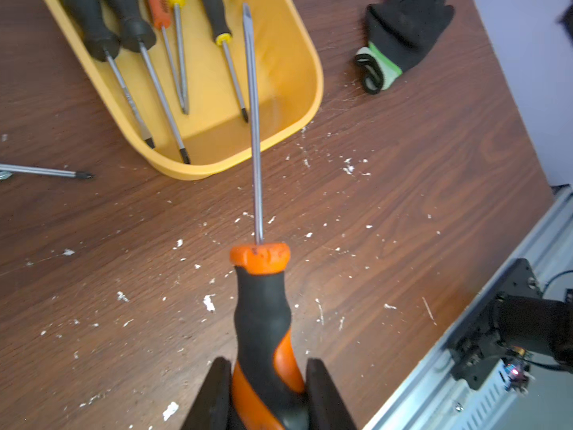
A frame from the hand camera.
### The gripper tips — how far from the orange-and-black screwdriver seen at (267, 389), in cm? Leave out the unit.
2.8

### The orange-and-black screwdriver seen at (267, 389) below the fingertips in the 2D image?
yes

